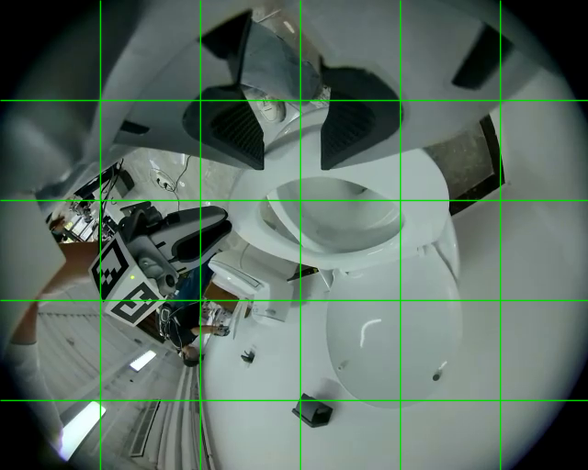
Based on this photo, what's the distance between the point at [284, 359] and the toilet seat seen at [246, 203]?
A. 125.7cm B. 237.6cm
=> A
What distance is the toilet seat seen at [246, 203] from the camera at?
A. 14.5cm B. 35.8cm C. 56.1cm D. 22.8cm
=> A
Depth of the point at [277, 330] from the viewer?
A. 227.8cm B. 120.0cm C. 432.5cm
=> B
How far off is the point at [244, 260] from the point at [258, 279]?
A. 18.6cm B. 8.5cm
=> A
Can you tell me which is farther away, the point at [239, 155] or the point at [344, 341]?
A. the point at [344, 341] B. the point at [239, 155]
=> A
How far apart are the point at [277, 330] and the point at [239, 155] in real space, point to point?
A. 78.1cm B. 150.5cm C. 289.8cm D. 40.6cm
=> B
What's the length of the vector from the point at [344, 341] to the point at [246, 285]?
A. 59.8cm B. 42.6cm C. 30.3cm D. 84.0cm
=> D
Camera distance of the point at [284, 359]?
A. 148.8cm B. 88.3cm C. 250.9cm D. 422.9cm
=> B
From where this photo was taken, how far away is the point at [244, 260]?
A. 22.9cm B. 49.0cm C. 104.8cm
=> C
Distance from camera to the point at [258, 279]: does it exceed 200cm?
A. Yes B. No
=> B
